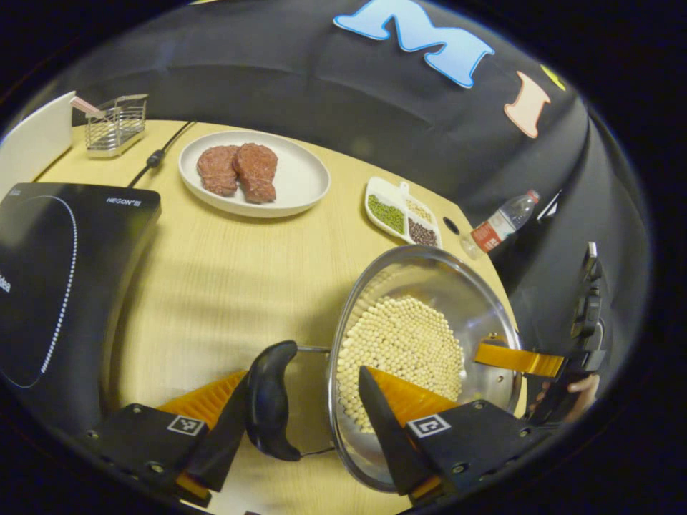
In this photo, does the spot at pixel (352, 108) lie less than 70 centimeters from the point the shot was taken from? True or false?
True.

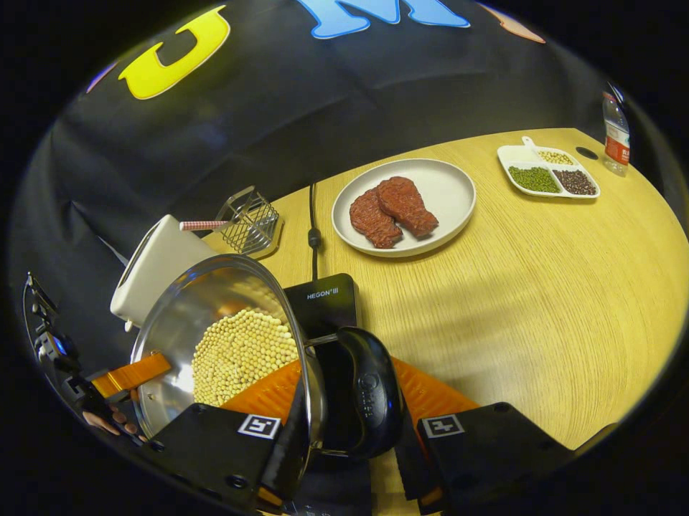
In this photo, does the spot at pixel (296, 405) lie less than 5 centimeters from the point the shot was taken from? True or false?
False.

